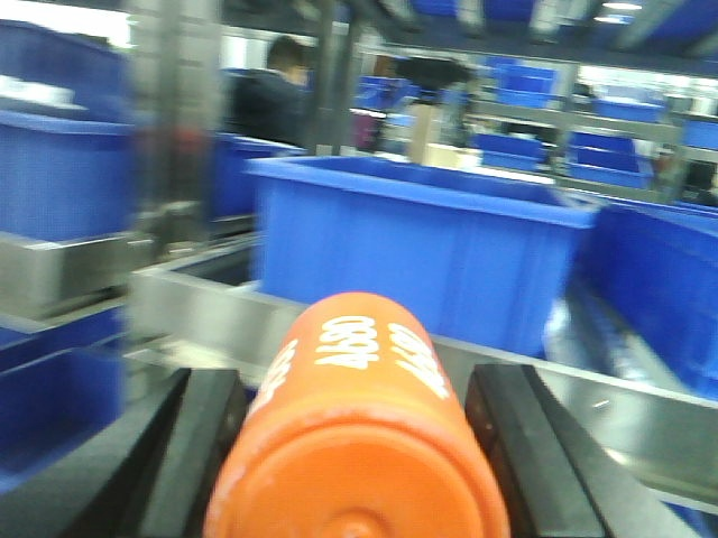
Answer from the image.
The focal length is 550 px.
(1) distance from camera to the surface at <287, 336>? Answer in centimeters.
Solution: 13.3 centimeters
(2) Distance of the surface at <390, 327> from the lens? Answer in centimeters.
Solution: 12.0 centimeters
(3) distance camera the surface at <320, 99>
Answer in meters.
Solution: 1.261 meters
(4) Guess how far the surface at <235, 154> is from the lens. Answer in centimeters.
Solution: 107.1 centimeters
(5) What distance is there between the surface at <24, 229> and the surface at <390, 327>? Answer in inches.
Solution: 29.6 inches
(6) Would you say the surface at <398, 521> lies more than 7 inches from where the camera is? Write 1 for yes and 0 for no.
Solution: 0
